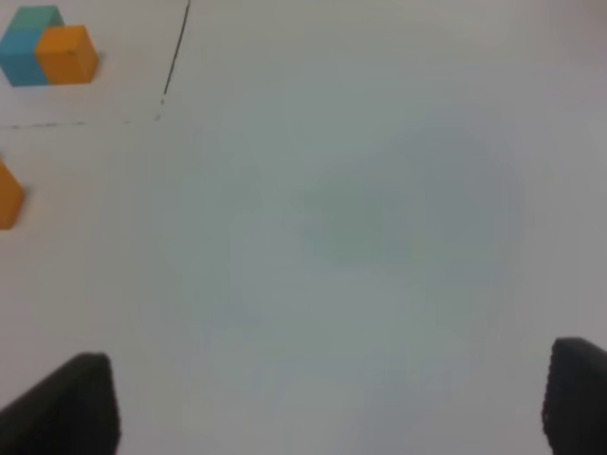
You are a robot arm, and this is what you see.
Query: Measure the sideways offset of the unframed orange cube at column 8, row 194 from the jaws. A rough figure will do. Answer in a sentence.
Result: The lateral shift required before the jaws line up with the unframed orange cube at column 8, row 194 is 22 centimetres to the left.
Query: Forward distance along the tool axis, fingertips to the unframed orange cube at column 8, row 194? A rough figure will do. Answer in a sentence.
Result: The axial distance from the jaws to the unframed orange cube at column 8, row 194 is 33 centimetres.
